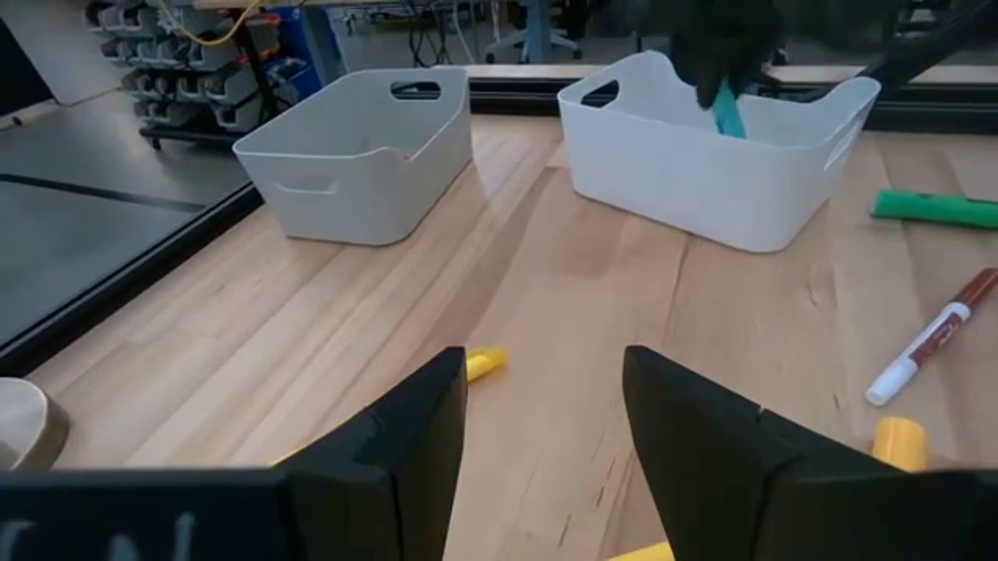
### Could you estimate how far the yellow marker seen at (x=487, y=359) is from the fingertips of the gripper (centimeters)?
approximately 17.7 cm

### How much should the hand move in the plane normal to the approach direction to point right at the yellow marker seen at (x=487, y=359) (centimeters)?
left by 2.0 cm and down by 8.1 cm

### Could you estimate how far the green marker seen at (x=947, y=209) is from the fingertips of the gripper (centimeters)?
approximately 37.6 cm

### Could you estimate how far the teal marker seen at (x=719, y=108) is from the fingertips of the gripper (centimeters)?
approximately 30.5 cm

